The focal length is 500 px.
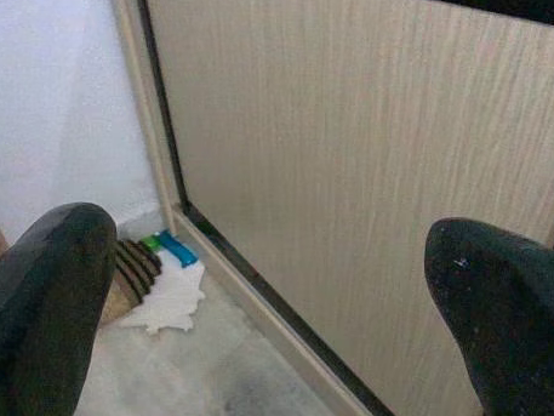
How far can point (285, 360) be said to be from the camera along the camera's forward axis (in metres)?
0.894

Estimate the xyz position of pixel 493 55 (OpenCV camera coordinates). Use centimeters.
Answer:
(15.2, -10.8, 35.7)

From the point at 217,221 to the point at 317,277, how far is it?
313 mm

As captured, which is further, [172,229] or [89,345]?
[172,229]

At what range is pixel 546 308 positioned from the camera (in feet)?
0.225

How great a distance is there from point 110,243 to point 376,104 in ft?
1.350

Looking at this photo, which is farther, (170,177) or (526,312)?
(170,177)

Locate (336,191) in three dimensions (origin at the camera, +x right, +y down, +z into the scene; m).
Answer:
(0.068, -0.020, 0.587)

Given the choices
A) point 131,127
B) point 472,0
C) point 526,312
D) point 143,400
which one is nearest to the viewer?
point 526,312

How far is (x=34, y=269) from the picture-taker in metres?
0.070

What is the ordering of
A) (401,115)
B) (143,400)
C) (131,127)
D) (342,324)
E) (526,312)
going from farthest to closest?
(131,127), (143,400), (342,324), (401,115), (526,312)

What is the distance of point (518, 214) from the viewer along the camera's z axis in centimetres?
39.5

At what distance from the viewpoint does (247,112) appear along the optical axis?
0.686m

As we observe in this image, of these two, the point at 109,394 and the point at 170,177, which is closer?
the point at 109,394

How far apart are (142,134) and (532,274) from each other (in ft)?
3.393

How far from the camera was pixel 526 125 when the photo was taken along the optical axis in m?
0.359

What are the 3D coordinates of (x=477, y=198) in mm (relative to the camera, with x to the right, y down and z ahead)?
(164, -8, 421)

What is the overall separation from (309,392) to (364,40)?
1.999ft

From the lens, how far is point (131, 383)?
0.864 m

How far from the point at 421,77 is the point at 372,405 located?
0.500 metres

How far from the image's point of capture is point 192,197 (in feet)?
3.403

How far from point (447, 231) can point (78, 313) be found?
6.6 cm

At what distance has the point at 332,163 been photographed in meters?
0.569
